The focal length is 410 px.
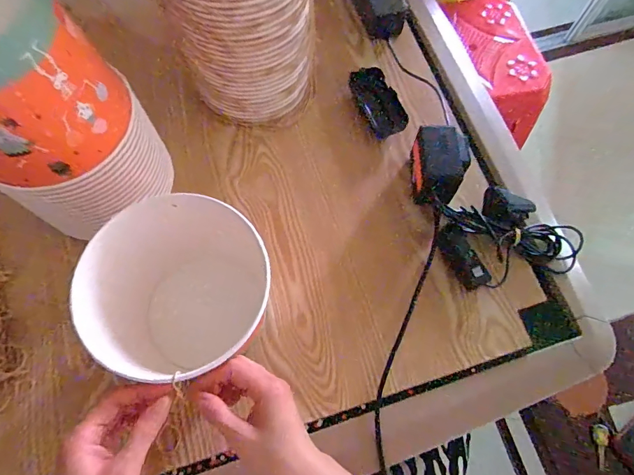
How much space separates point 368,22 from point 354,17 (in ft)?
0.090

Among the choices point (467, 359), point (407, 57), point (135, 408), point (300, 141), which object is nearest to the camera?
point (135, 408)

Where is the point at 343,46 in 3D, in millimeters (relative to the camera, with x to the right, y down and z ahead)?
(42, -290, 619)

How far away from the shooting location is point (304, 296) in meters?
0.481

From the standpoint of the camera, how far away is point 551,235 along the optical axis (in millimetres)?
497

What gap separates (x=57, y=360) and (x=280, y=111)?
0.402 metres

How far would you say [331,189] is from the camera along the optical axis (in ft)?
1.766

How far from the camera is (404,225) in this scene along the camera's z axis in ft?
1.648

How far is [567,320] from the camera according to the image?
1.523 ft

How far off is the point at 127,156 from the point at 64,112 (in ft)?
0.481

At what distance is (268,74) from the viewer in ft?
1.629

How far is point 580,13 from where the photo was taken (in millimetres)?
1576

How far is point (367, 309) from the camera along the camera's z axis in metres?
0.472

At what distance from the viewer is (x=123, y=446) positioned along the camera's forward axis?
0.307 m

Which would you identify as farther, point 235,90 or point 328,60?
point 328,60

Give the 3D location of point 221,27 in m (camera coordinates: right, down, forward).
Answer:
(-0.098, -0.219, 0.430)

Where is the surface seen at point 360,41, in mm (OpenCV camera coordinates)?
(69, -301, 625)

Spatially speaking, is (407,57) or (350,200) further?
(407,57)

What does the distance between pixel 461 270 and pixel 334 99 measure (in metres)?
0.298

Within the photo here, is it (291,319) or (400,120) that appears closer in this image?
(291,319)

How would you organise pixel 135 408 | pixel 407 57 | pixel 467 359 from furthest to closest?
pixel 407 57 → pixel 467 359 → pixel 135 408

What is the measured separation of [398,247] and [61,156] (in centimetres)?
35.8

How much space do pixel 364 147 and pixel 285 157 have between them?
0.110 meters
